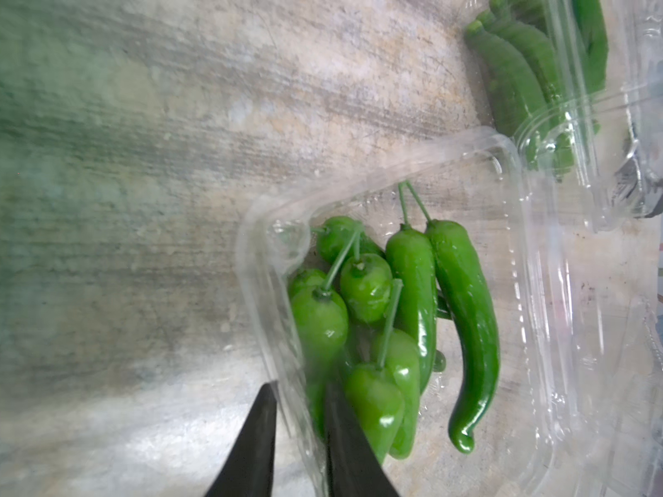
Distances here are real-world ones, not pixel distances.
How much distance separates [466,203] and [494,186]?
0.035 meters

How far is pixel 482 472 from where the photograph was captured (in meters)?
0.234

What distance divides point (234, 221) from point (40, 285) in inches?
2.76

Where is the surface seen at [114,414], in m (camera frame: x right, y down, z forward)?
(-0.083, 0.059, 0.099)

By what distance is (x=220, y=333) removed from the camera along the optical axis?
119 mm

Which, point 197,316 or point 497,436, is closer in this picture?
point 197,316

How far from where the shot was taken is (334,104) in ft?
0.476

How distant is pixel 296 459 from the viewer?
143 millimetres

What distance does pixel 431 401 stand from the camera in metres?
0.197

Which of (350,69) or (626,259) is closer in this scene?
(350,69)

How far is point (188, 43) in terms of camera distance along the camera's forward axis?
0.349 ft

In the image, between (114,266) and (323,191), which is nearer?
(114,266)

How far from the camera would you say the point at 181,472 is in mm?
113

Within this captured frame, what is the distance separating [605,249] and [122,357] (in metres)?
0.453

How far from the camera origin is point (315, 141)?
0.140 meters

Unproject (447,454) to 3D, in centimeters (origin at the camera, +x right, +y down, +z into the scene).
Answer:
(8.0, 13.6, 20.9)

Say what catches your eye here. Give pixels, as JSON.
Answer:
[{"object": "clear box", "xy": [545, 301]}]

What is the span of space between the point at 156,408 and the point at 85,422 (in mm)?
23
